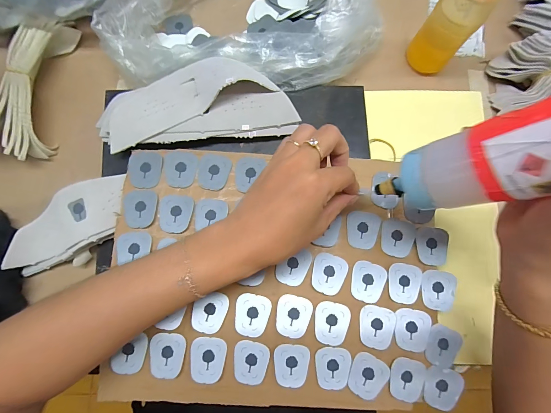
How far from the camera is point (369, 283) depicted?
27.7 cm

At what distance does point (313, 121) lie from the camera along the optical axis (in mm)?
313

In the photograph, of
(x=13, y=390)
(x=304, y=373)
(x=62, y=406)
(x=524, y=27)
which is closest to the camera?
(x=13, y=390)

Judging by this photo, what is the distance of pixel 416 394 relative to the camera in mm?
266

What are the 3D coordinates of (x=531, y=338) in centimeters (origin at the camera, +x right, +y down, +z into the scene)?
(18.6, 9.6, 20.1)

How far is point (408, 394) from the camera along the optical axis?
26.5 cm

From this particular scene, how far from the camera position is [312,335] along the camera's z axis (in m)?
0.268

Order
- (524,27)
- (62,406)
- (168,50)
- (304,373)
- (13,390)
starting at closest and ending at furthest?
1. (13,390)
2. (304,373)
3. (168,50)
4. (524,27)
5. (62,406)

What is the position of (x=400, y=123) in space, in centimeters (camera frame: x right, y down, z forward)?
(17.9, -11.9, 39.4)

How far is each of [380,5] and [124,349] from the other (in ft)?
1.626

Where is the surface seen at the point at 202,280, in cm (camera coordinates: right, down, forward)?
(-5.3, 5.4, 20.1)

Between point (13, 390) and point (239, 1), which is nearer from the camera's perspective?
point (13, 390)

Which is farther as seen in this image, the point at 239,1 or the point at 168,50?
the point at 239,1

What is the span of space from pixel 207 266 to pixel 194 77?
0.683ft

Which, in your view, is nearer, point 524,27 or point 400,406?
point 400,406

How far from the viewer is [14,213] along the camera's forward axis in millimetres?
322

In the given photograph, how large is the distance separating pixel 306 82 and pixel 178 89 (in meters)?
0.141

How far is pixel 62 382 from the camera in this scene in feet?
0.638

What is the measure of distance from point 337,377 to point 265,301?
0.323ft

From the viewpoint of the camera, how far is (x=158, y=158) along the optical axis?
28.9cm

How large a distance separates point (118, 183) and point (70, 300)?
128 mm

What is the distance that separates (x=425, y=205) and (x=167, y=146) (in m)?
0.252

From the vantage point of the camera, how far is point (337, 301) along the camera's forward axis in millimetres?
274
